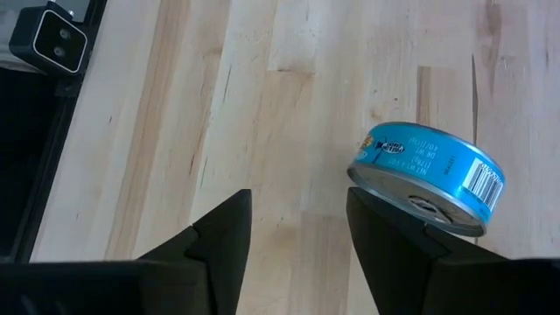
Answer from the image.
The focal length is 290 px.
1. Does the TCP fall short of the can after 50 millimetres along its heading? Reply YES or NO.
NO
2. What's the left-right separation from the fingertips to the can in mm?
66 millimetres to the right
